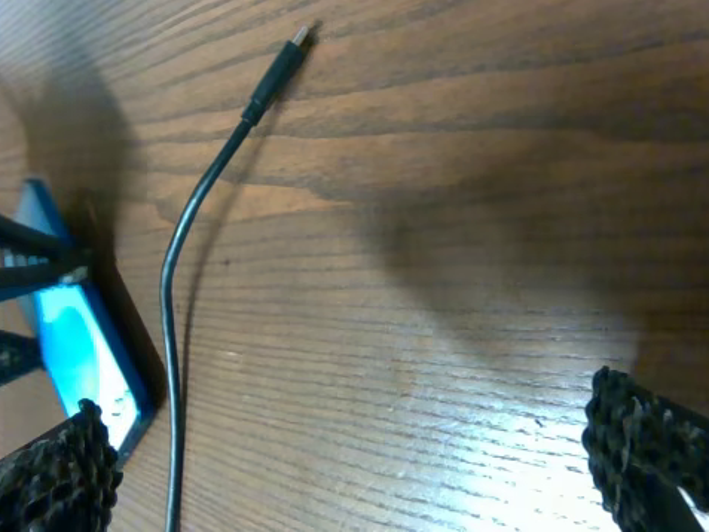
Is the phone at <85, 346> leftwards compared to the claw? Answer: Yes
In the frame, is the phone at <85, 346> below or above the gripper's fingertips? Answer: Above
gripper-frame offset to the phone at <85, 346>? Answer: Left 12.2cm, down 6.5cm, forward 12.5cm
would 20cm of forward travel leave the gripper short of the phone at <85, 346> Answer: No
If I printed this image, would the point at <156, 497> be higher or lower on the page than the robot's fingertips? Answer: Lower
